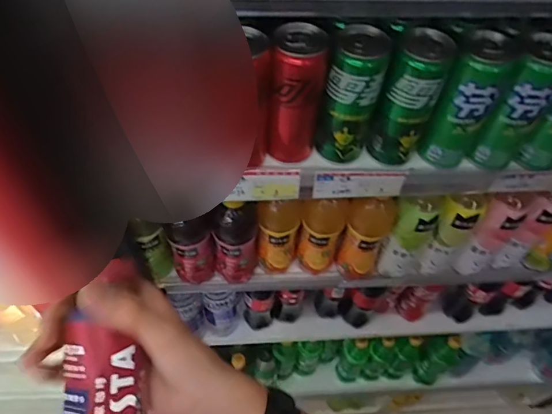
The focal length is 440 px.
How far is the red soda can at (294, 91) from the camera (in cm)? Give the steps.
Edges: (301, 22), (294, 162)
Real span ~ 14.9 cm
Span in pixels = sqrt((301 - 294)**2 + (162 - 22)**2) = 140 px
Depth = focal length * real span / span in pixels = 440 * 14.9 / 140 = 46.8 cm
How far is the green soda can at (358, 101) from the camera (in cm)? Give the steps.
Edges: (368, 24), (337, 162)
Real span ~ 15.1 cm
Span in pixels = sqrt((368 - 337)**2 + (162 - 24)**2) = 141 px
Depth = focal length * real span / span in pixels = 440 * 15.1 / 141 = 47.1 cm
